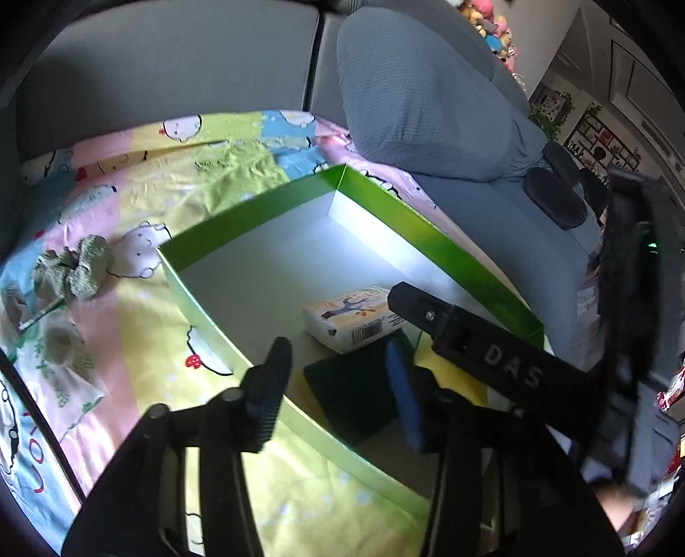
depth to the spot at pixel (323, 487):
138 mm
the spot at pixel (445, 410) camera distance:
68 mm
farther from lens, the spot at pixel (523, 178) or the spot at pixel (400, 245):
The spot at pixel (523, 178)
camera depth of the spot at pixel (216, 270):
196 mm
Euclidean the spot at pixel (523, 178)–the spot at pixel (323, 320):
1387 mm
camera-to-spot at pixel (323, 320) distance:
173 mm
sensor-to-spot at pixel (170, 205) distance:
254 mm
